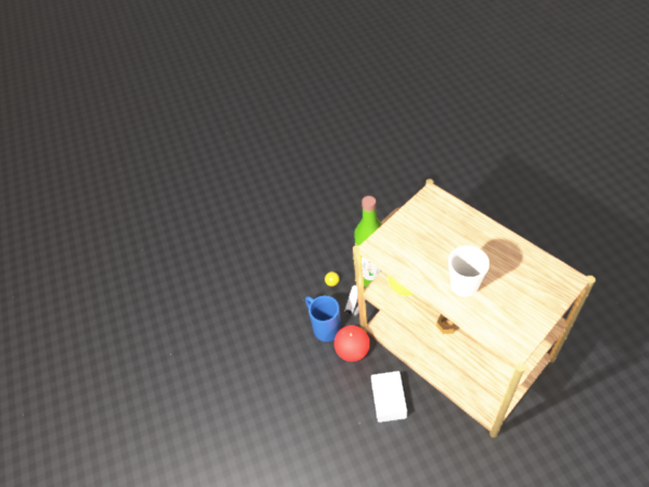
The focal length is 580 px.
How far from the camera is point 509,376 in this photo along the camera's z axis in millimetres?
1130

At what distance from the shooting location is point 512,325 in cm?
101.4

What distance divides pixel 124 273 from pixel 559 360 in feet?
3.715

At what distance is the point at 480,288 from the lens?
3.496ft

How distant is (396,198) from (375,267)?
1.051 ft

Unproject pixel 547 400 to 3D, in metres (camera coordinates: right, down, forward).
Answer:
(0.494, 0.348, 1.273)

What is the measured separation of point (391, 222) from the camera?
3.860 feet

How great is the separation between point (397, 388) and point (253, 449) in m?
0.341

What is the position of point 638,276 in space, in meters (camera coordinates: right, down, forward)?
(0.793, 0.083, 1.431)

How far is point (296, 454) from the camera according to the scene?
4.141 feet

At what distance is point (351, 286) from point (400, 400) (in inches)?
13.48

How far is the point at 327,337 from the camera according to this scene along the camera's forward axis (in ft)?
4.582

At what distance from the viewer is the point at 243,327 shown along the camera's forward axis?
1.460m

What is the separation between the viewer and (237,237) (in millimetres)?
1630

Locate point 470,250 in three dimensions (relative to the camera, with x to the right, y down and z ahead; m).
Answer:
(0.264, 0.013, 1.034)

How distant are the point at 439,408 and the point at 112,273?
932 mm

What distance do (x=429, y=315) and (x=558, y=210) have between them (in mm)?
600

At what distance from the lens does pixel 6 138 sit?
1.974 meters
